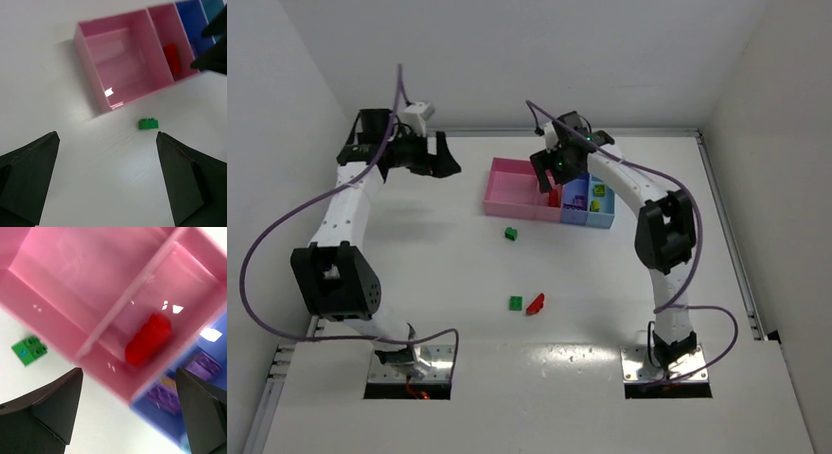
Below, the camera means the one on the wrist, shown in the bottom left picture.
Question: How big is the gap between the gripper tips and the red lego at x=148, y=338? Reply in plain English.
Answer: Right now, the red lego at x=148, y=338 is 72 mm from the gripper tips.

